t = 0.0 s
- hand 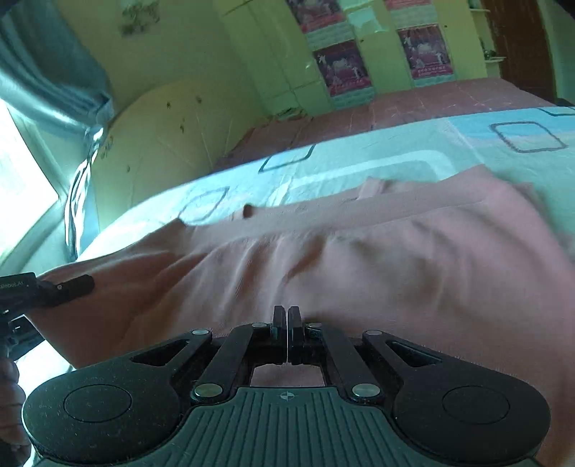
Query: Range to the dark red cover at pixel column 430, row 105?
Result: 106.2 cm.
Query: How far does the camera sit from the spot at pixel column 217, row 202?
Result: 46.2 cm.
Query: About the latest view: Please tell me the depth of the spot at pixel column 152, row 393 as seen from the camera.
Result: 5.0 cm.
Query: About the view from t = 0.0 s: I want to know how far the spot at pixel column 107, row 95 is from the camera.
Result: 75.2 cm.
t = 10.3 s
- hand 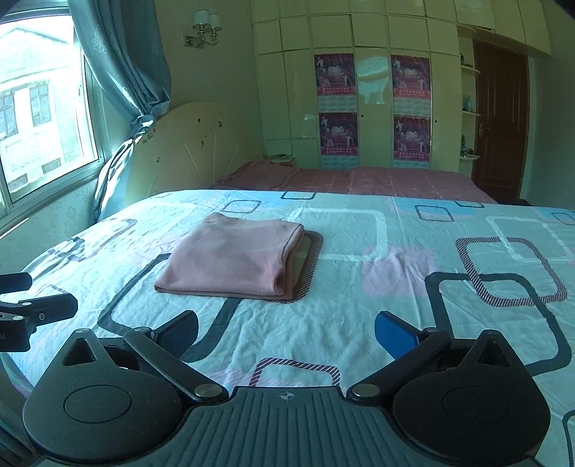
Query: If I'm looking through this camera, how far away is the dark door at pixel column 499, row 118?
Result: 215.8 cm.
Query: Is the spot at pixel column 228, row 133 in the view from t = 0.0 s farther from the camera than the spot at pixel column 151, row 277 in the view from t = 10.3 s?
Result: Yes.
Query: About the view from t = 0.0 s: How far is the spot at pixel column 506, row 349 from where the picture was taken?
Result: 10.9 cm.
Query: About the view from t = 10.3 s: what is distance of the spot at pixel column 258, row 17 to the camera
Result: 196.7 cm.
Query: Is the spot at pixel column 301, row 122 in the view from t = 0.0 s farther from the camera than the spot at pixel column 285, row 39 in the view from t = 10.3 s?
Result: No.
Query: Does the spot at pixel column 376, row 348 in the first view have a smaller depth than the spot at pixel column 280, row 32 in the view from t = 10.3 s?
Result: Yes.
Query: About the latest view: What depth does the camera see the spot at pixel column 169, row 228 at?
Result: 69.5 cm.
